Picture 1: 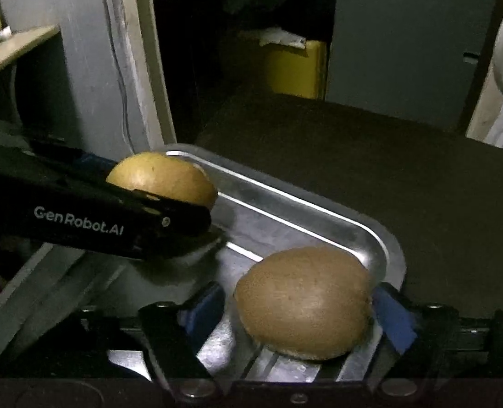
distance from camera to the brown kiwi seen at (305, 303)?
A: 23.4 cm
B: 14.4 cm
B: 14.4 cm
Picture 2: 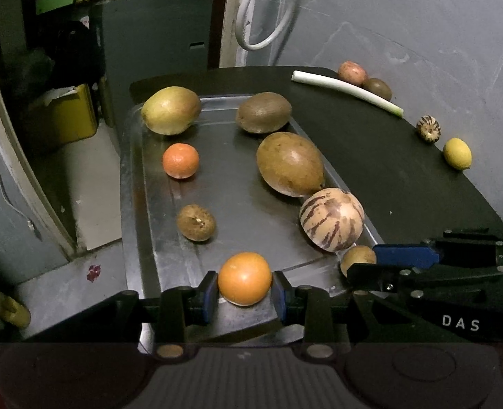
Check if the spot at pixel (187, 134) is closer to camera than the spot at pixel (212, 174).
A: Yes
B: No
B: No
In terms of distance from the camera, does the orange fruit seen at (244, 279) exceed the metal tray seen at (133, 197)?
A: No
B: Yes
A: No
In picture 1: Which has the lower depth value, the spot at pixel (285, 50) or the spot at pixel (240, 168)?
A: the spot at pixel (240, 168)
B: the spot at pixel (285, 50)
A: the spot at pixel (240, 168)
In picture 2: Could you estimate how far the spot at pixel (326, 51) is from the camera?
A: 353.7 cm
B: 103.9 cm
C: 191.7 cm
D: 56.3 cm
D: 56.3 cm
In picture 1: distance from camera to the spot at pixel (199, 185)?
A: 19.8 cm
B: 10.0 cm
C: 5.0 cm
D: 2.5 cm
A: 19.8 cm
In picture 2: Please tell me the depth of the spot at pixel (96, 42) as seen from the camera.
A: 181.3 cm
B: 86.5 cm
B: 86.5 cm
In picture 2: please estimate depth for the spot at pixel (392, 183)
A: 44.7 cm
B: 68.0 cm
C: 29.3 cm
C: 29.3 cm
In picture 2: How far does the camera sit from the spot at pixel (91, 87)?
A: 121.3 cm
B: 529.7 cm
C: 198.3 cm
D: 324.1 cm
A: 121.3 cm
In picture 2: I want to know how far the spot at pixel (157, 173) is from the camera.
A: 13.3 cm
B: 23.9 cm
B: 23.9 cm
